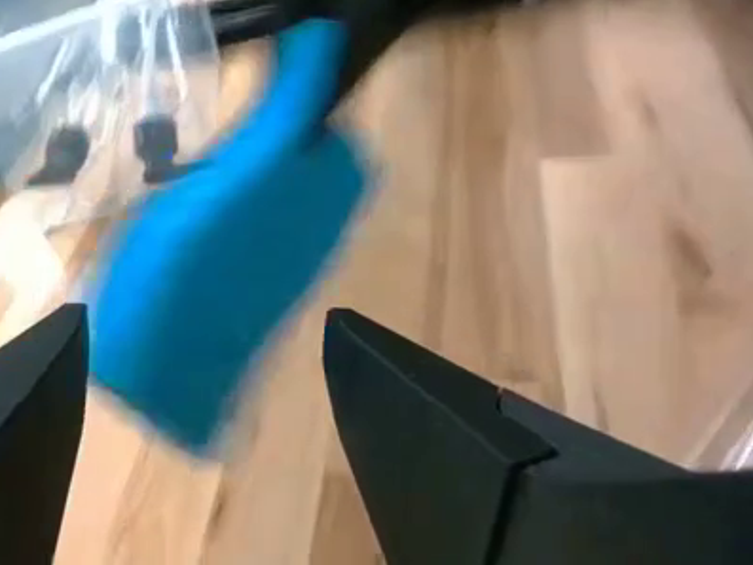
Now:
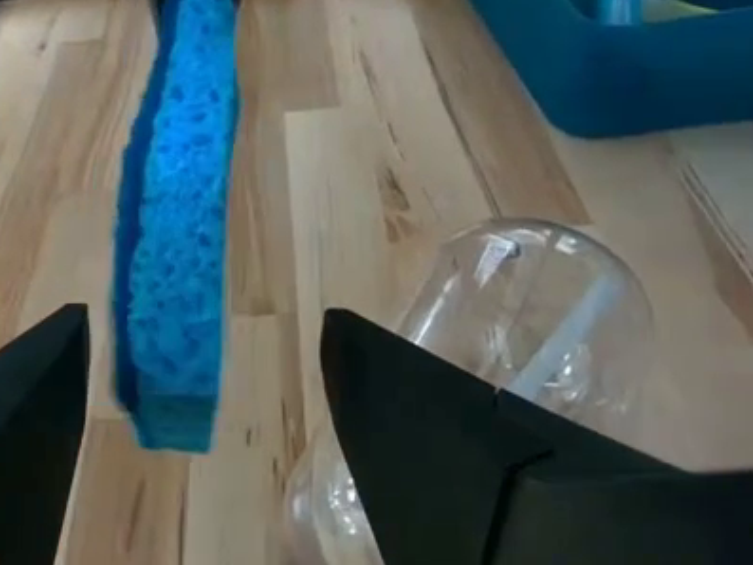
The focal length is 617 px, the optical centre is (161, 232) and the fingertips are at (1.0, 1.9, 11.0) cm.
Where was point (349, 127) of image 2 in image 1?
[625, 179]
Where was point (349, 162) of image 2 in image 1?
[626, 219]
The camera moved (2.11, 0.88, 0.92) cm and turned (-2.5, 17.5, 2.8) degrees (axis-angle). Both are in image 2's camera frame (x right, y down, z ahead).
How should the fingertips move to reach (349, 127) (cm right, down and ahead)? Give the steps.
In image 1: (625, 179)
Lens distortion: small, but the point shifts too little to triangulate reliably
Depth by eye ≈ 34.8 cm
Right of the camera = (x - centre x) × depth / focal length = (349 - 161) × 34.8 / 617 = 10.6 cm
Down from the camera = (y - centre y) × depth / focal length = (127 - 232) × 34.8 / 617 = -5.9 cm
From the fingertips = (right, down, depth) - fingertips = (10.6, -5.9, 34.8) - (1.0, 1.9, 11.0) = (9.6, -7.8, 23.8) cm
Between the fingers? no
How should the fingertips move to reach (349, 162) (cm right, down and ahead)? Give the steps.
In image 1: (626, 219)
Lens distortion: small, but the point shifts too little to triangulate reliably
Depth by eye ≈ 33.1 cm
Right of the camera = (x - centre x) × depth / focal length = (349 - 161) × 33.1 / 617 = 10.1 cm
Down from the camera = (y - centre y) × depth / focal length = (162 - 232) × 33.1 / 617 = -3.8 cm
From the fingertips = (right, down, depth) - fingertips = (10.1, -3.8, 33.1) - (1.0, 1.9, 11.0) = (9.1, -5.7, 22.1) cm
Between the fingers? no
